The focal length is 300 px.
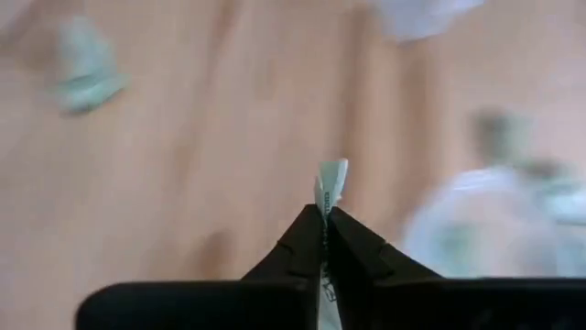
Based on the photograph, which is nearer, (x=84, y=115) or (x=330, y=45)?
(x=84, y=115)

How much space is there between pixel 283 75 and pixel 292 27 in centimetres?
4.8

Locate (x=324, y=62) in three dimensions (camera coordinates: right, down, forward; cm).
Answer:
(2.2, -8.1, 23.1)

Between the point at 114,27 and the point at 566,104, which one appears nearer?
the point at 114,27

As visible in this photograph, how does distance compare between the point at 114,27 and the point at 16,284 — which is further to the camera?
the point at 114,27

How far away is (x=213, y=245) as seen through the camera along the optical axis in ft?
0.545

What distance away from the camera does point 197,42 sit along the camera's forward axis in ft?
0.682

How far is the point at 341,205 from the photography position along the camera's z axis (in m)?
0.194

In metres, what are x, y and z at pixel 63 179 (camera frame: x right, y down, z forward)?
(-0.125, 0.007, 0.159)

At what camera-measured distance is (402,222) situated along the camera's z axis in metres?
0.200

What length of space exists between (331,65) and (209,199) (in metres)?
0.138

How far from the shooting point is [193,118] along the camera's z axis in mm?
189

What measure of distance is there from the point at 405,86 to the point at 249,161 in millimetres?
145

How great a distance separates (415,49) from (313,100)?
117 millimetres

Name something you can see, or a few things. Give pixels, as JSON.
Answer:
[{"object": "sachet", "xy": [330, 176]}]

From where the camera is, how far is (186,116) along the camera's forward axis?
0.616ft

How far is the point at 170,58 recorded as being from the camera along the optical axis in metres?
0.199

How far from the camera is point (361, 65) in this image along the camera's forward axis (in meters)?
0.239
